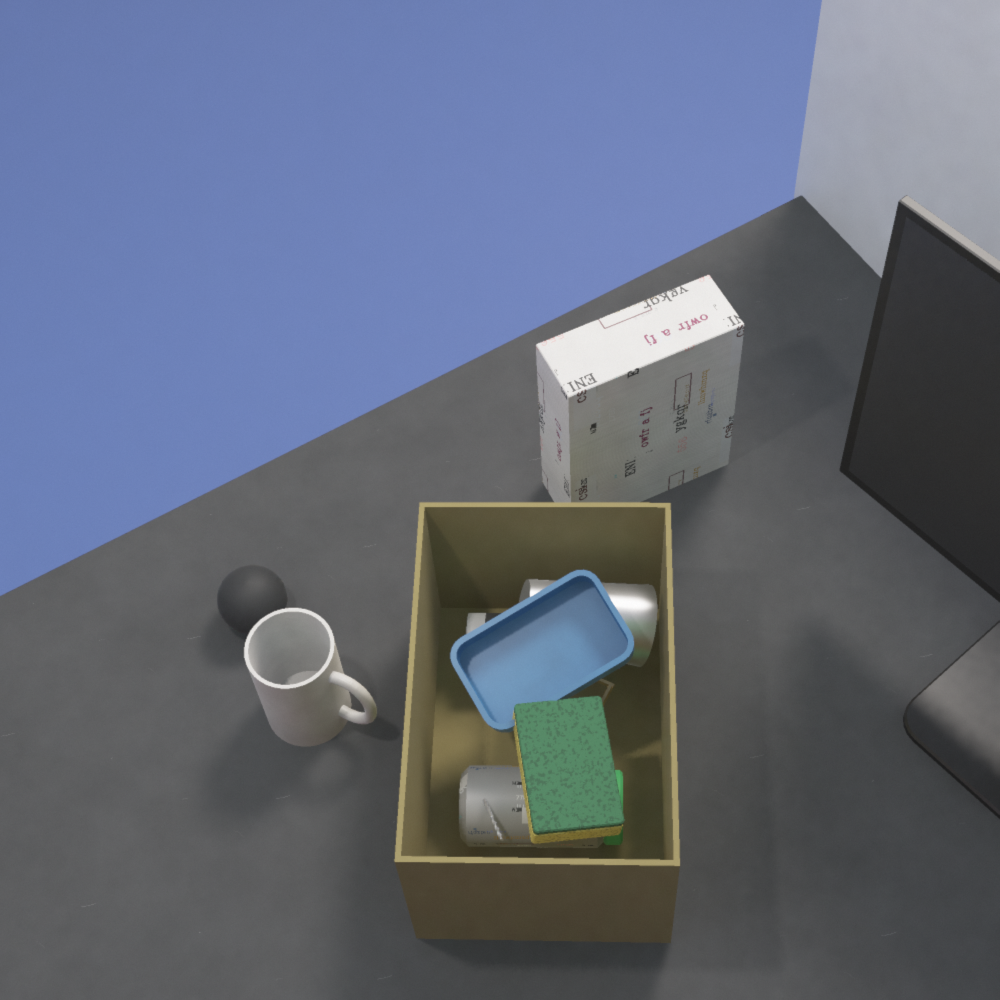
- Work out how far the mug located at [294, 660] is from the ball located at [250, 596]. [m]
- Around 0.07 meters
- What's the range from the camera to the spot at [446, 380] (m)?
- Around 1.62 meters
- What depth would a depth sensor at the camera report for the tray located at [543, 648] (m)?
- Around 1.32 meters
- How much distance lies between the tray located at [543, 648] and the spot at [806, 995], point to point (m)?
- Around 0.33 meters
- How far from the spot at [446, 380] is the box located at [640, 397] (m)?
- Around 0.28 meters
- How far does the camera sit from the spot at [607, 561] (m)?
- Around 1.40 meters
